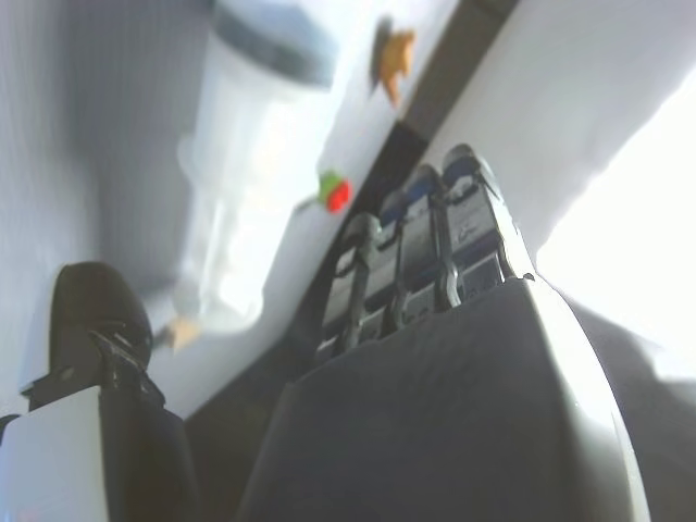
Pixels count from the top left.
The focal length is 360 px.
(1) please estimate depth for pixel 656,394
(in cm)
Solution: Relative to the camera, pixel 656,394 sits at a depth of 73.3 cm.
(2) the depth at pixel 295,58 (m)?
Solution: Pixel 295,58 sits 0.161 m from the camera.
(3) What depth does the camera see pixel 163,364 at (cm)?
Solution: Pixel 163,364 sits 40.1 cm from the camera.
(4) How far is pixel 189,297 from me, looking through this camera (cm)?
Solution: The range from the camera to pixel 189,297 is 29.1 cm.
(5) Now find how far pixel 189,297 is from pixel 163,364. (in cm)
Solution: The estimated distance from pixel 189,297 to pixel 163,364 is 16.2 cm.
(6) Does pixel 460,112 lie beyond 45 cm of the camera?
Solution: yes
